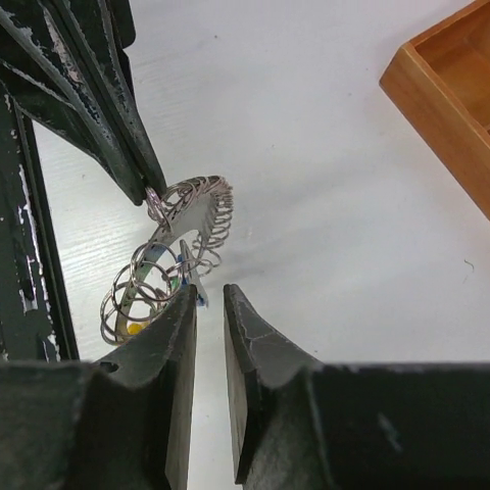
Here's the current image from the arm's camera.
- how far is the hand from the wooden tray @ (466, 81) at the finger tips
No need to be exact. Spell it out.
- Thirteen inches.
